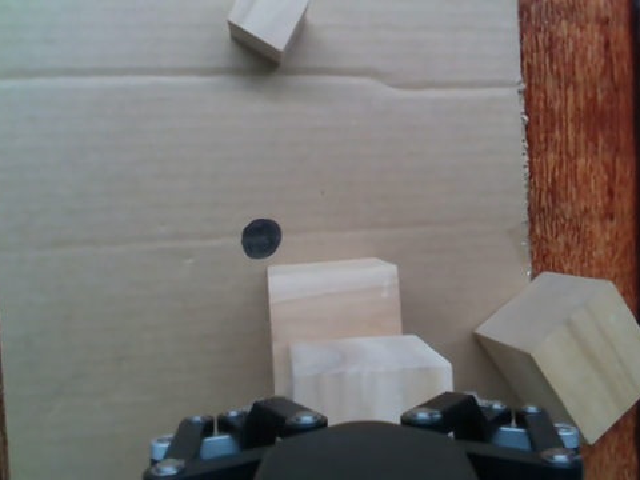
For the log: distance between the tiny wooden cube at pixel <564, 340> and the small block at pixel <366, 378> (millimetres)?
124

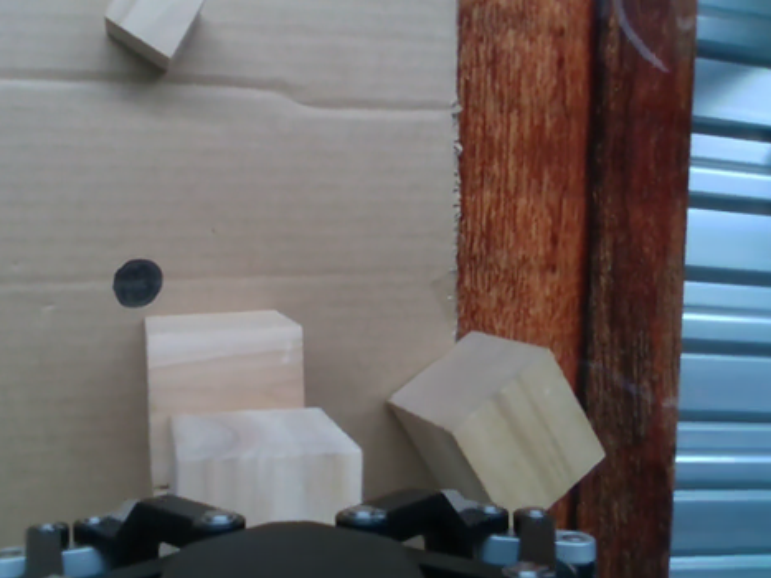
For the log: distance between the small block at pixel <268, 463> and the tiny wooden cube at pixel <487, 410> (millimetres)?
121

